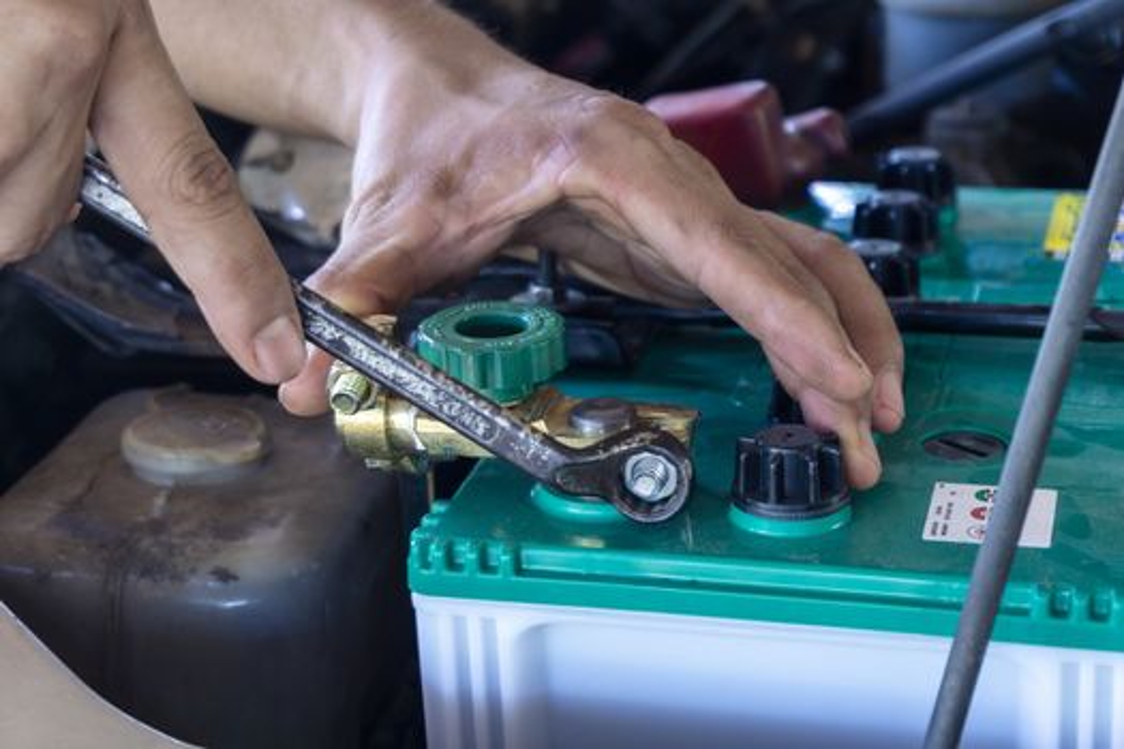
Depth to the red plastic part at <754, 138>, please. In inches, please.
32.4 inches
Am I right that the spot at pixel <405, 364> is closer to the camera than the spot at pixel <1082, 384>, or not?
yes
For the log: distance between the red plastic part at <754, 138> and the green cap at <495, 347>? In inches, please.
9.2 inches
